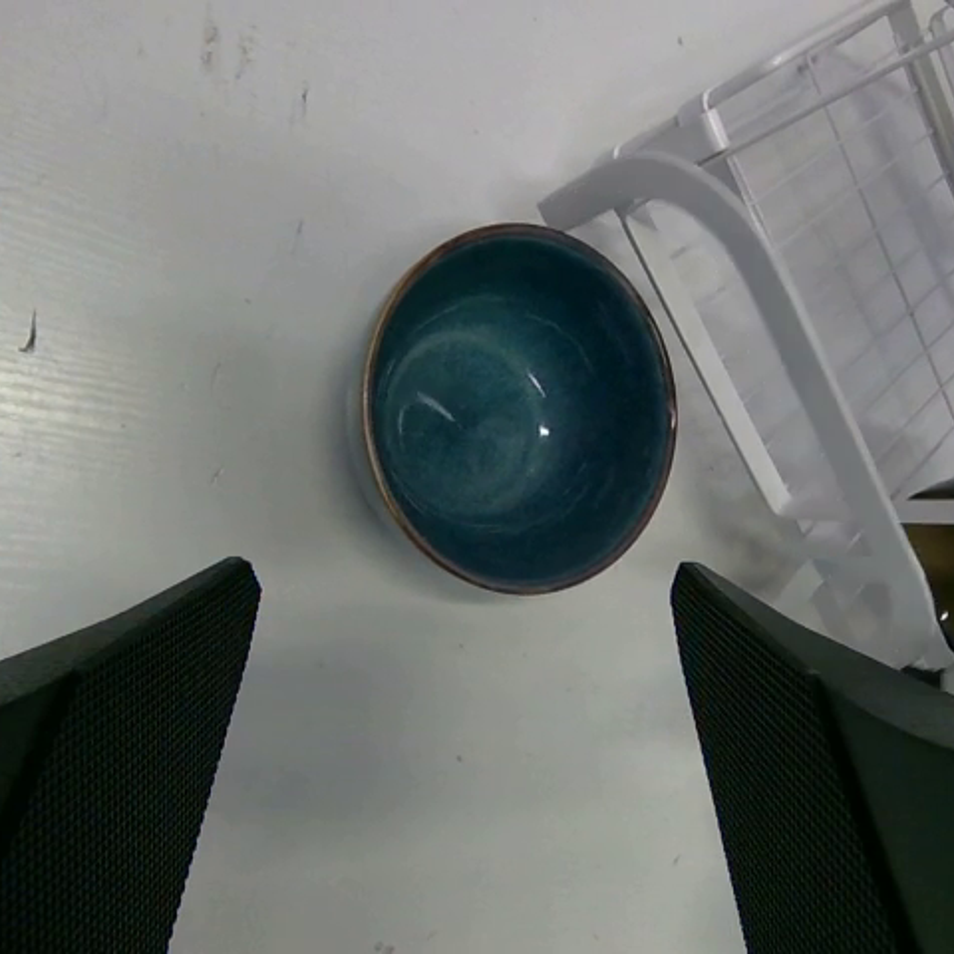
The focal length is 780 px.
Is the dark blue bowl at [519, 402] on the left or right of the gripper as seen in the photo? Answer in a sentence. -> In the photo, the dark blue bowl at [519, 402] is found to the right of the gripper.
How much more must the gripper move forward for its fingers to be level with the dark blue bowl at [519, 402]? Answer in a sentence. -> To be level with the dark blue bowl at [519, 402], the gripper must still advance 17.8 cm.
